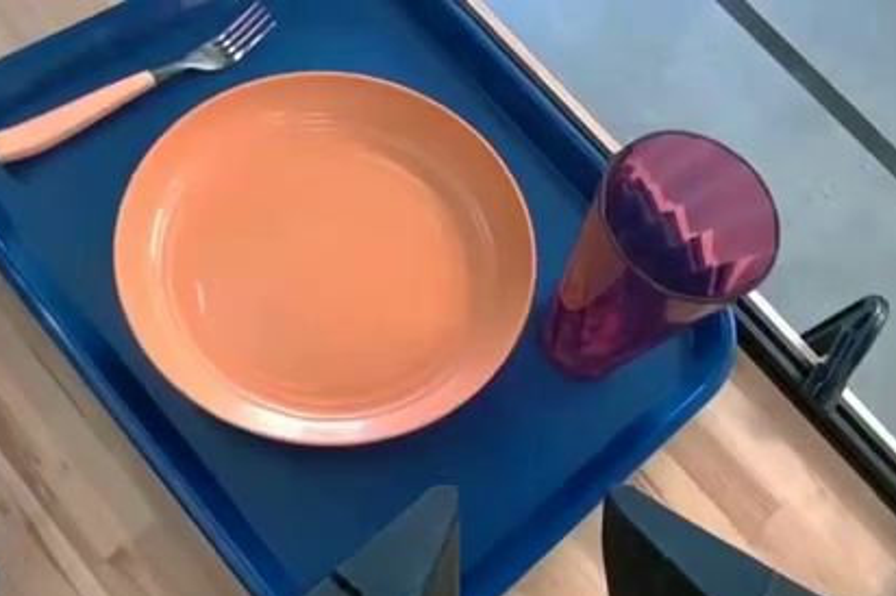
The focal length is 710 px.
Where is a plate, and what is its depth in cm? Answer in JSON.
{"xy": [325, 240], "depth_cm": 45.7}
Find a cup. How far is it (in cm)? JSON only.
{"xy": [673, 253], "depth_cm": 32.2}
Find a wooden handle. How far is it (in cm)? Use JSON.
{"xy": [16, 142], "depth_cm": 43.5}
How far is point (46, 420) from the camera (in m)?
0.405
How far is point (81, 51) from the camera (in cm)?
46.2
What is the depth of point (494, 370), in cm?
41.5
